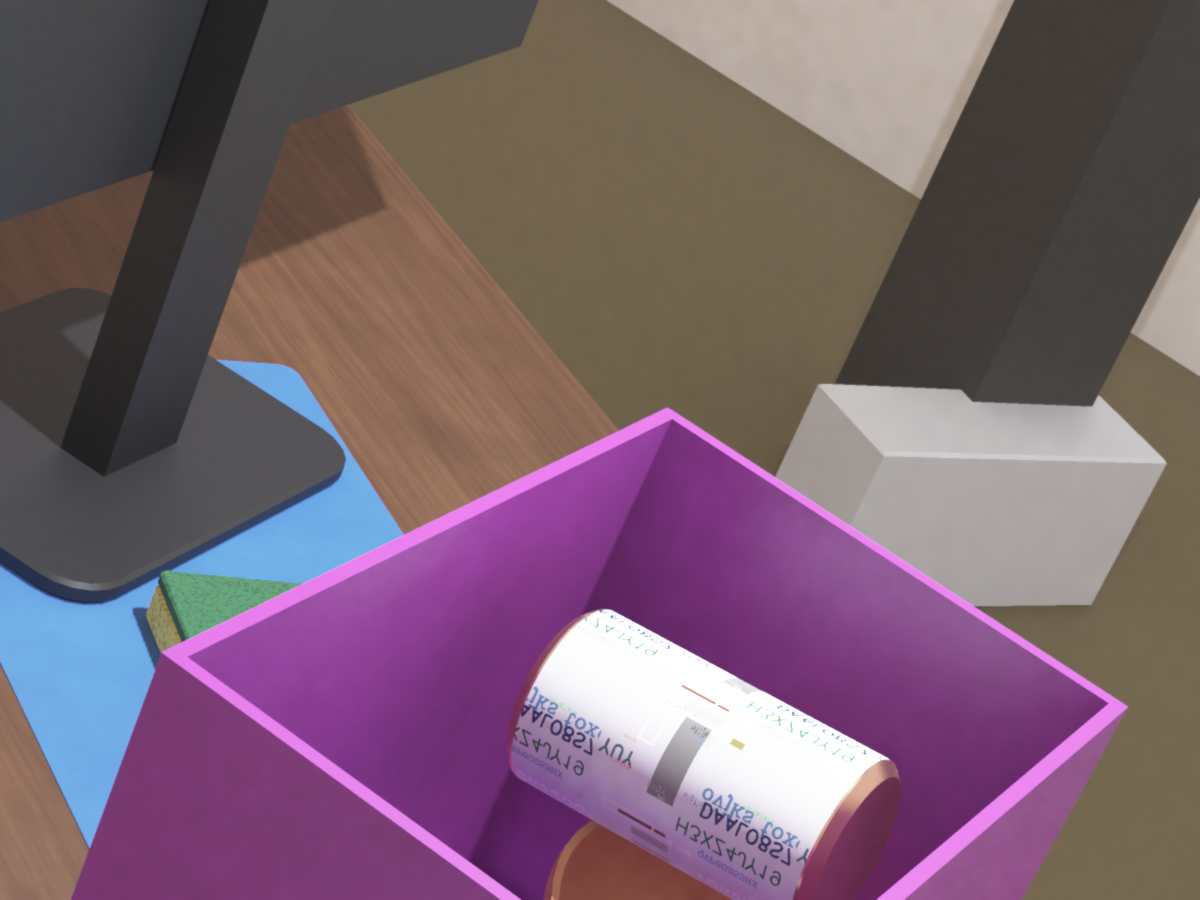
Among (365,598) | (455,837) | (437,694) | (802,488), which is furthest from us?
(802,488)

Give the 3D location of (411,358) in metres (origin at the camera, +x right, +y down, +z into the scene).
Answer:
(-0.096, -0.046, 1.604)

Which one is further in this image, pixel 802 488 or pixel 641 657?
pixel 802 488

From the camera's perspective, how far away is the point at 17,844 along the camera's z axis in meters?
1.168

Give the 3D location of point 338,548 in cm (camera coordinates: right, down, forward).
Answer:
(-11.8, 4.4, 142.3)

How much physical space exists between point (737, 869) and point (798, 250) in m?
3.263

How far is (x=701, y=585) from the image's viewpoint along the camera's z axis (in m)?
1.164

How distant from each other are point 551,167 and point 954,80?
2.200 ft

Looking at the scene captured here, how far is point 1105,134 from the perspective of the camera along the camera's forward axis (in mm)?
3378

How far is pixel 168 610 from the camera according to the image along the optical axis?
1.301m

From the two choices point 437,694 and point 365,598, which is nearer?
point 365,598

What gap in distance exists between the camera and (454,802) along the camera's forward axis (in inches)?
46.72

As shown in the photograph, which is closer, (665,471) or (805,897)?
(805,897)

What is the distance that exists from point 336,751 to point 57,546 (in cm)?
30.9

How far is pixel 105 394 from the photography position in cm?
137.0

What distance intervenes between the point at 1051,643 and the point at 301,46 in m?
2.377

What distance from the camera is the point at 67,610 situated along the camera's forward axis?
130.5cm

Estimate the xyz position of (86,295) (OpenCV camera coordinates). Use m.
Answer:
(-0.246, -0.074, 1.514)

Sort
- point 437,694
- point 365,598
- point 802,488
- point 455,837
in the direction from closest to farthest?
point 365,598 → point 437,694 → point 455,837 → point 802,488

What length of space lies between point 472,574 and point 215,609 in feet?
0.852

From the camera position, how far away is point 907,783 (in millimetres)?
1140

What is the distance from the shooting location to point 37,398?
1.418 meters

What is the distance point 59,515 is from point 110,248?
27.5 cm
